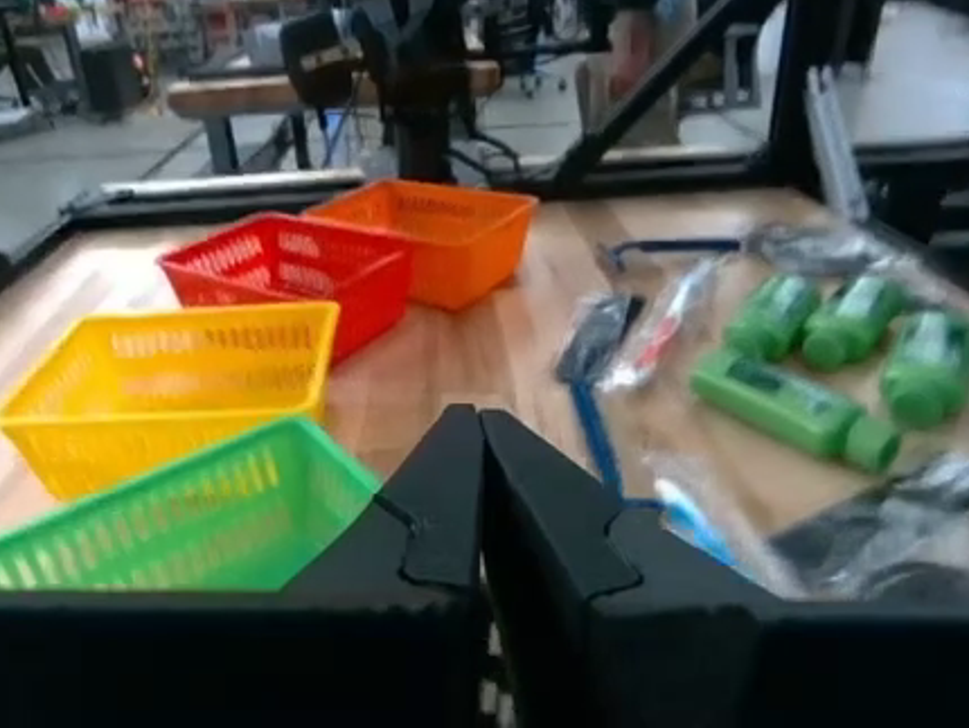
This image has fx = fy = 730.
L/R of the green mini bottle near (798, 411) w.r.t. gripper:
right
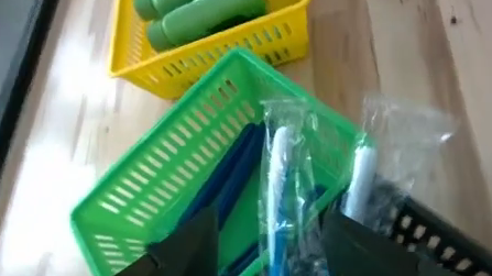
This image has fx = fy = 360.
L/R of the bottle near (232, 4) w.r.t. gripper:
left
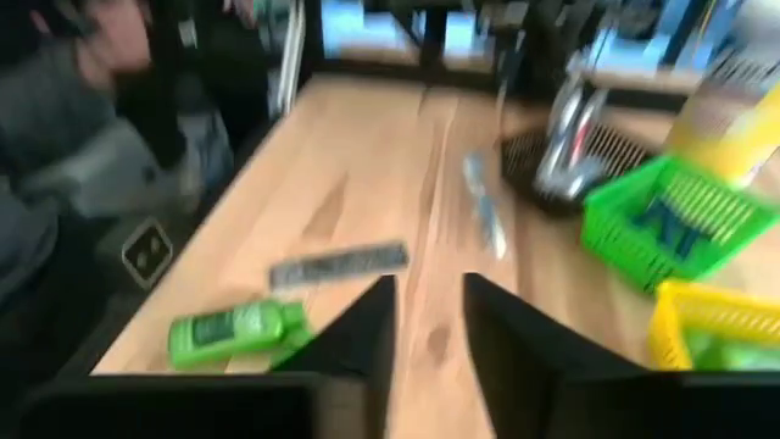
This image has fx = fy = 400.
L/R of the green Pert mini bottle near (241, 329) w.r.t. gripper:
left
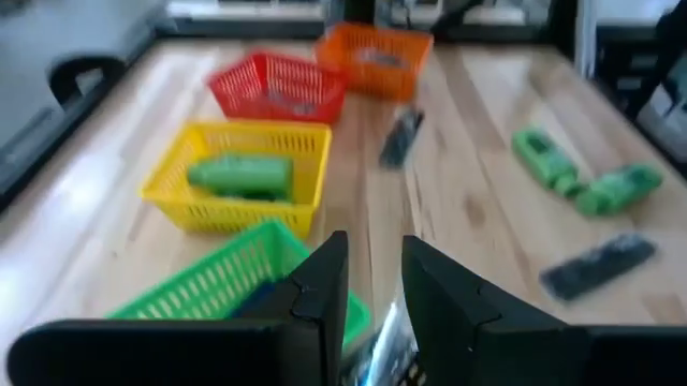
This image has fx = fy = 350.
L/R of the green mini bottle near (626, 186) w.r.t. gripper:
right
